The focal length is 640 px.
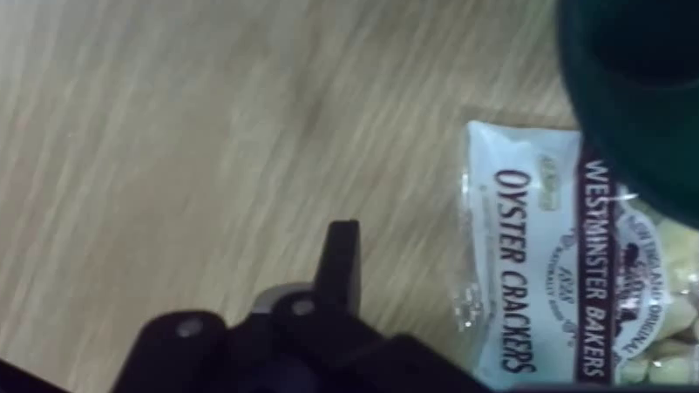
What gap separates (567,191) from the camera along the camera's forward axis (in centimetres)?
17.2

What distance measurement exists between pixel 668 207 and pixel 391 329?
4.84 inches

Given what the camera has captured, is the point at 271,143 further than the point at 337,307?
Yes

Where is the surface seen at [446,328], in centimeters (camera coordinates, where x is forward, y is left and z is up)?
(20.7, -3.2, -4.3)

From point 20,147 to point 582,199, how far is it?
0.573 ft

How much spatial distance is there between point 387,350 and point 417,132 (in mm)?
101

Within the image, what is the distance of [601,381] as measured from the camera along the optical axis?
0.188 metres

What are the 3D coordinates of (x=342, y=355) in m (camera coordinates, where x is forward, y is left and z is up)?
(0.099, 0.001, -0.024)

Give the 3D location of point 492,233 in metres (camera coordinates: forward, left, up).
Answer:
(0.188, -0.042, -0.011)

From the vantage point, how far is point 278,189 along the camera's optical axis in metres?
0.202

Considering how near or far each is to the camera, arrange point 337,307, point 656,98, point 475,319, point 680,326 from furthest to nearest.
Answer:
1. point 475,319
2. point 680,326
3. point 656,98
4. point 337,307

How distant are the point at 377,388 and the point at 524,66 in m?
0.115

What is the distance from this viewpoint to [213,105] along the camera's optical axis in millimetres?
197

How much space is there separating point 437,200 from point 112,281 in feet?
0.374

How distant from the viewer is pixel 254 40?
18.8 cm

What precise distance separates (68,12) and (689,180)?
0.175 meters

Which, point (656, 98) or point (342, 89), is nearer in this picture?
point (656, 98)

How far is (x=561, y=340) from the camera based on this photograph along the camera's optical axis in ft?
0.624

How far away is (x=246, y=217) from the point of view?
208mm

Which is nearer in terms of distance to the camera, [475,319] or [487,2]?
[487,2]

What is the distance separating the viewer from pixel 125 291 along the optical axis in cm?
22.7

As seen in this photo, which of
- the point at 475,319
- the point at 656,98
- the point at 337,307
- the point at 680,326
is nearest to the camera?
the point at 337,307

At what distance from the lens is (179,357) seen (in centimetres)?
10.4
